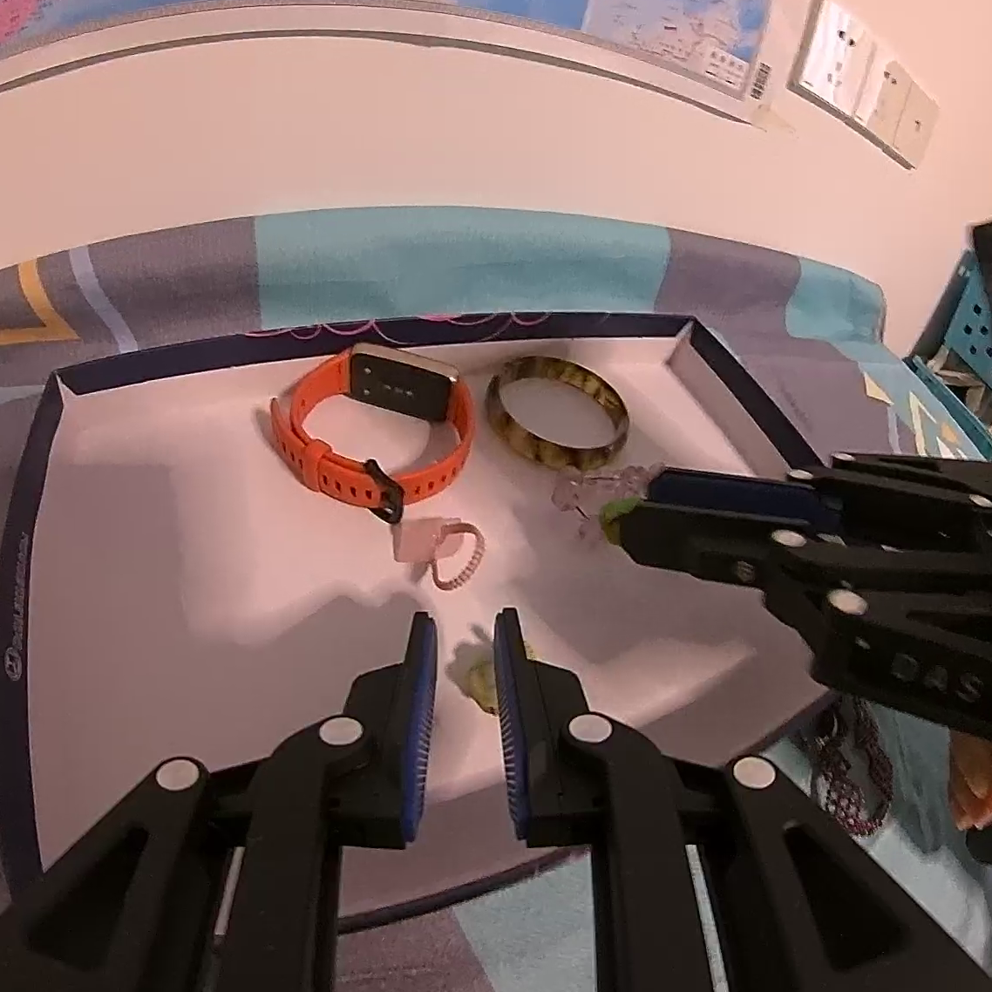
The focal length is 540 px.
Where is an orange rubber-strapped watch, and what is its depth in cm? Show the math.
Location: (403, 382)
Opposite edges: (303, 482), (457, 373)
Size in the image = √((457 − 303)² + (482 − 373)²) = 189 px
Real size ≈ 6.8 cm
Distance from the camera = focal length × real size ÷ size in the image = 540 × 6.8 ÷ 189 = 19.4 cm
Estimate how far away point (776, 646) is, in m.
0.170
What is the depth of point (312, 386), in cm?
19.1
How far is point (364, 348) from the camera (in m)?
0.194
